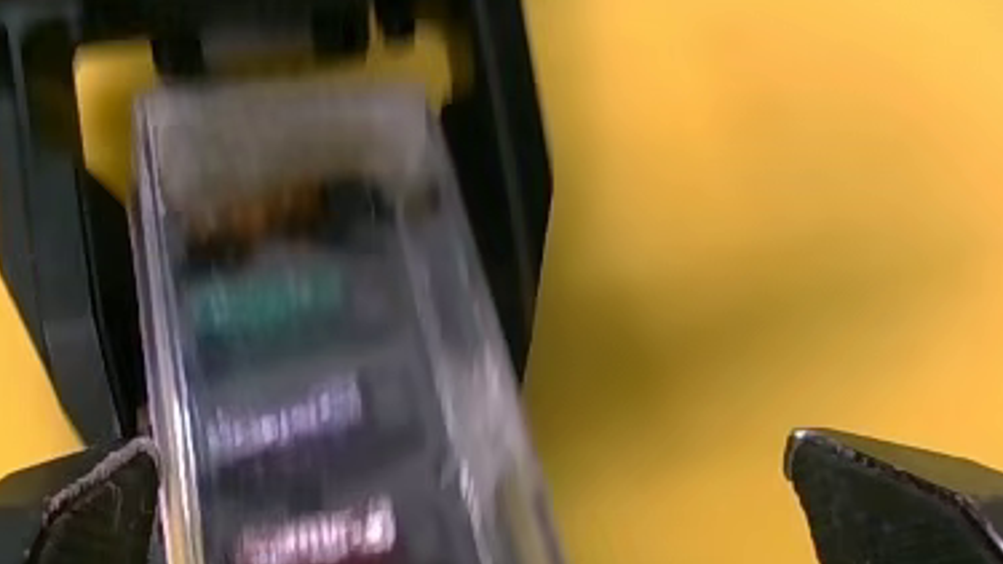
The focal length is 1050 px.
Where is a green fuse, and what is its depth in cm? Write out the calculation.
Position in the image: (242, 308)
Edges: (190, 315), (344, 297)
Size in the image = √((344 − 190)² + (315 − 297)²) = 155 px
Actual size ≈ 2.0 cm
Distance = focal length × actual size ÷ size in the image = 1050 × 2.0 ÷ 155 = 13.5 cm
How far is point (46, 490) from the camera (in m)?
0.081
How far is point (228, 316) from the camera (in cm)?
13.7
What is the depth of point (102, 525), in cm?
8.5
